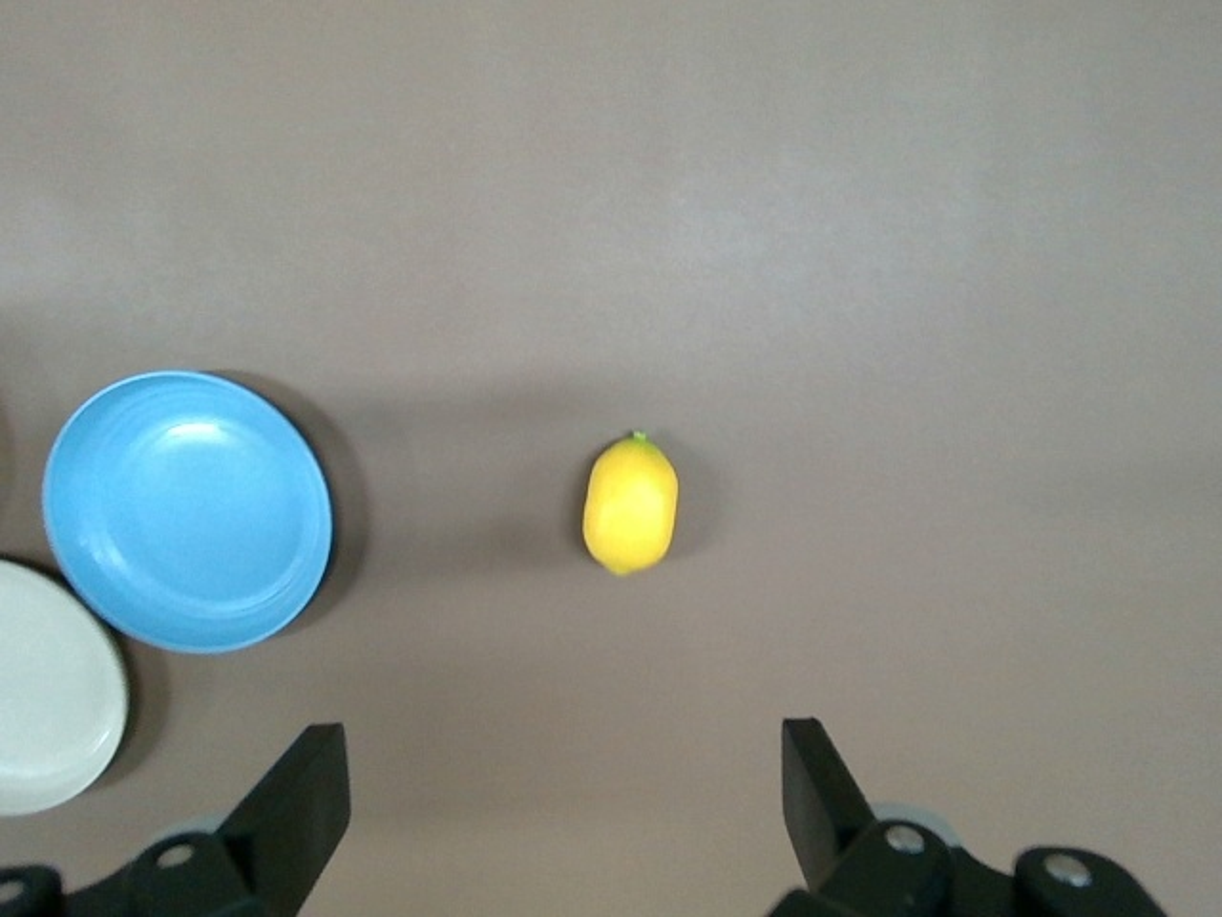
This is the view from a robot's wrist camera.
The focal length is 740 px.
Question: Roughly how long would you say the yellow lemon is in metres?
Answer: 0.089

Question: How wide is the yellow lemon from the gripper's point of view in metres?
Answer: 0.060

Question: Say how far the yellow lemon near (x=631, y=505) is from the blue plate near (x=189, y=512). I need it in metres.
Answer: 0.312

Question: For this image, determine the depth of the yellow lemon. I need it in metres.
Answer: 0.448

